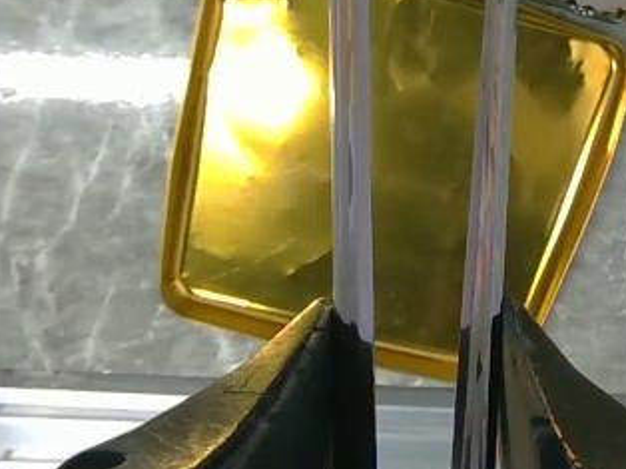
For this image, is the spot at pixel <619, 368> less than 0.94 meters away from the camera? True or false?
true
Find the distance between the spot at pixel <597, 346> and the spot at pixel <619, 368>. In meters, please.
0.018 meters
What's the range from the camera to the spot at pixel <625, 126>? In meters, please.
0.323 meters
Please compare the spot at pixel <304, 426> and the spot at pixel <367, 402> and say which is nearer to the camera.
the spot at pixel <304, 426>
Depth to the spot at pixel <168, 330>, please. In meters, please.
0.398 meters
